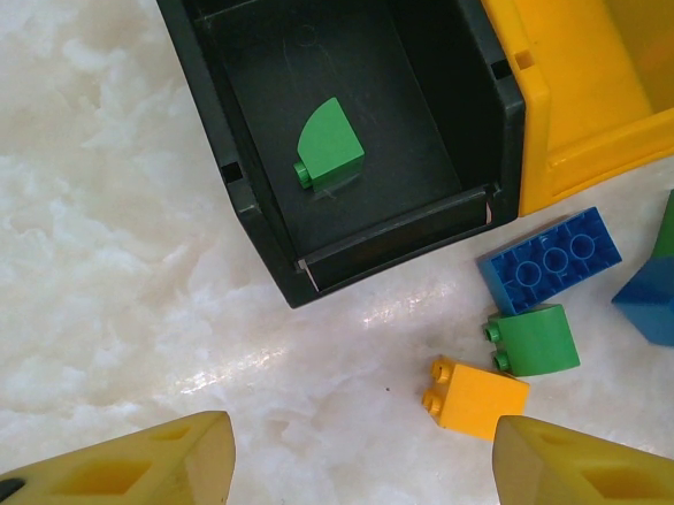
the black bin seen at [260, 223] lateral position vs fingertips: 4.0 cm to the left.
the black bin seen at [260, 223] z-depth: 17.6 cm.
